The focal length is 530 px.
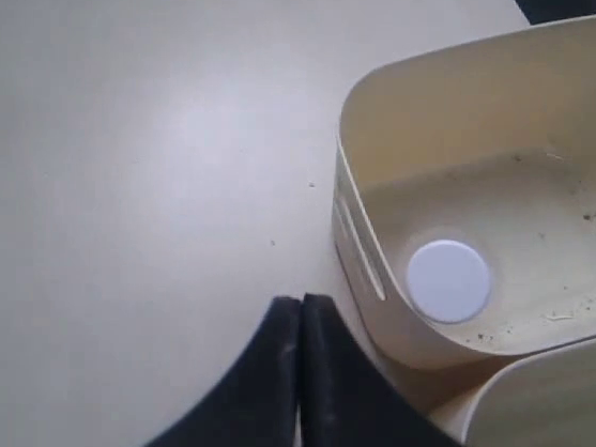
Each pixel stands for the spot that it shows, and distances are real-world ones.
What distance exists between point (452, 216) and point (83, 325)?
0.960 ft

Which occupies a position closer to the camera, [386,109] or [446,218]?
[386,109]

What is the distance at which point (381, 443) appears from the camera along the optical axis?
66mm

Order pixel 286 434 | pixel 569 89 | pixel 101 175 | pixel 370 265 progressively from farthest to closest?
pixel 101 175 > pixel 569 89 > pixel 370 265 > pixel 286 434

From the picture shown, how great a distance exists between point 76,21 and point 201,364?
0.353m

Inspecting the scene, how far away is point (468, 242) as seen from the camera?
0.418 metres

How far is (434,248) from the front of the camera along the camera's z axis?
9.71 inches

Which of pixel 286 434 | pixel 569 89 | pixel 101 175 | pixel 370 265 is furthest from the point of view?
pixel 101 175

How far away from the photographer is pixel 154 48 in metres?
0.496

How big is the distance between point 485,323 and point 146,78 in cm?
35.6

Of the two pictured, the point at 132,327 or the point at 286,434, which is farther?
the point at 132,327

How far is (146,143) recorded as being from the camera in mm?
453

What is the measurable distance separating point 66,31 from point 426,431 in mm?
538

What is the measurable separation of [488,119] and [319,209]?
0.484 ft

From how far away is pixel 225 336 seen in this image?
15.36 inches

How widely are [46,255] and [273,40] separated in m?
0.277

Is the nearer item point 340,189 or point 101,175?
point 340,189

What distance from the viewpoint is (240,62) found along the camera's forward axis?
0.490 m

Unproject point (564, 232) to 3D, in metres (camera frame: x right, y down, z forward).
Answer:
(0.212, 0.007, 0.421)

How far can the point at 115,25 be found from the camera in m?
0.507

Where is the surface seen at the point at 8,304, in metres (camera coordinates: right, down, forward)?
(-0.212, 0.059, 0.398)

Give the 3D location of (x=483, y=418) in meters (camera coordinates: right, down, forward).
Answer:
(0.126, 0.132, 0.368)

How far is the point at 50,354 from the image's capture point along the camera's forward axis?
0.384m
